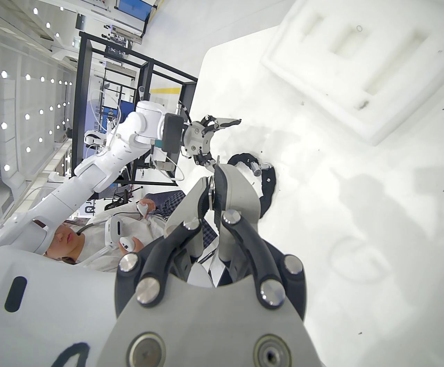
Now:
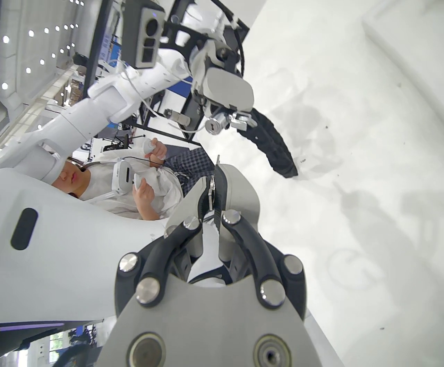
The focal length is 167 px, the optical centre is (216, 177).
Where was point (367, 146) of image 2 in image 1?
[296, 160]
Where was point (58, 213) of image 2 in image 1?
[44, 278]
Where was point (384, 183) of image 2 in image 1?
[317, 189]
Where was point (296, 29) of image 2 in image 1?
[227, 78]
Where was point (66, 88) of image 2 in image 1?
[66, 158]
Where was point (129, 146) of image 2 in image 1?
[129, 199]
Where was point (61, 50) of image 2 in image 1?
[58, 126]
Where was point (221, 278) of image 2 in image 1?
hidden
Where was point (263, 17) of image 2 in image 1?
[204, 73]
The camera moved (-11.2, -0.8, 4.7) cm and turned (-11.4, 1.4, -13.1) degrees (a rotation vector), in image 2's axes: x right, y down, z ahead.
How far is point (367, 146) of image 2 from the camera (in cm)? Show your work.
Same point in image 1: (296, 160)
Lens distortion: too large to triangulate
Depth by eye ≈ 29.2 cm
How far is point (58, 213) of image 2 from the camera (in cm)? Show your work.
Same point in image 1: (44, 278)
Lens distortion: too large to triangulate
Depth by eye ≈ 28.4 cm
